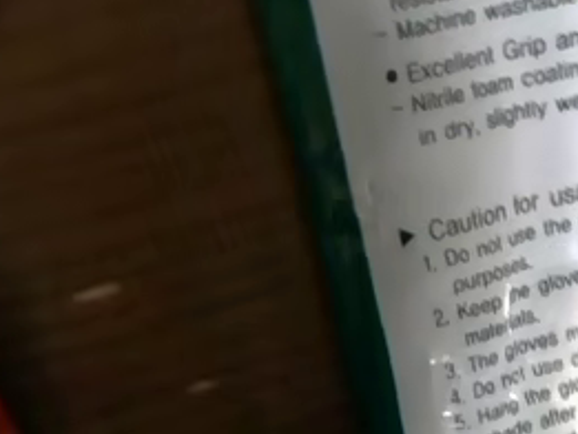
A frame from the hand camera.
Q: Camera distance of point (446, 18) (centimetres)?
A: 8.9 centimetres
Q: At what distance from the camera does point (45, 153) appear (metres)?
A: 0.086 metres
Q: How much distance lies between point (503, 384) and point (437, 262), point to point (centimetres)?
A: 2.0 centimetres
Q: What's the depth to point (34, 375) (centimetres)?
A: 8.9 centimetres
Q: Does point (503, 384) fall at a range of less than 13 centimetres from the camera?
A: yes
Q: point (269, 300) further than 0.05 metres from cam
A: yes
